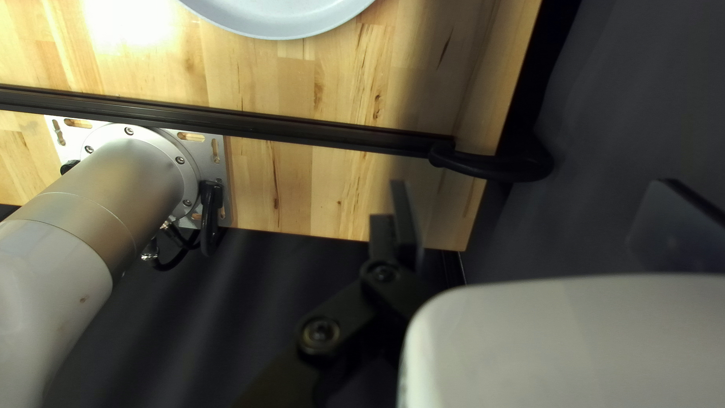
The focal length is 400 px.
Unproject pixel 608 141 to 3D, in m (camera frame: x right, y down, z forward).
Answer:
(0.236, -0.057, 0.378)

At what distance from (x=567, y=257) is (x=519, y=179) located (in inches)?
4.59

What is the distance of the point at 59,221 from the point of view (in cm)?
30.2

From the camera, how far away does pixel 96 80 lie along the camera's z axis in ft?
1.302

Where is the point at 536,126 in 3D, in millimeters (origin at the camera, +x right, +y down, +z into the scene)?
(225, -95, 509)

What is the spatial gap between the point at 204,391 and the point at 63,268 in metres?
0.295

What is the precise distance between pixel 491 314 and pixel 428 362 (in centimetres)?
1.5

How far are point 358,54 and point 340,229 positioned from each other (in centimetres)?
20.8

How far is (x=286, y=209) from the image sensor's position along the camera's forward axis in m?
0.474

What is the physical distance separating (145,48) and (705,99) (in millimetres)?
463

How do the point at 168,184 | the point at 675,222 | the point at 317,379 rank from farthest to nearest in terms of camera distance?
the point at 168,184 > the point at 675,222 > the point at 317,379

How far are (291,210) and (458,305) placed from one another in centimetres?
41.1

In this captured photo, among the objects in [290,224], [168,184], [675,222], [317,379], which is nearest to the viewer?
[317,379]

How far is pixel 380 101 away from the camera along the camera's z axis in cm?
39.3

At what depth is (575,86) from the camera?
43.3 centimetres

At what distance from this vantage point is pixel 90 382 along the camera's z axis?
0.508m

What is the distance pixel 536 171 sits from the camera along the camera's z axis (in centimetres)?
37.9

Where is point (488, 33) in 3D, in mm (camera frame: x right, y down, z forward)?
(114, -148, 353)

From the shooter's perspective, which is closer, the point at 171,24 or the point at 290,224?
the point at 171,24

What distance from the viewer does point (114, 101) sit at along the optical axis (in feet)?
1.324

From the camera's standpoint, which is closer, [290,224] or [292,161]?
[292,161]

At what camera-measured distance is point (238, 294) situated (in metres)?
0.616
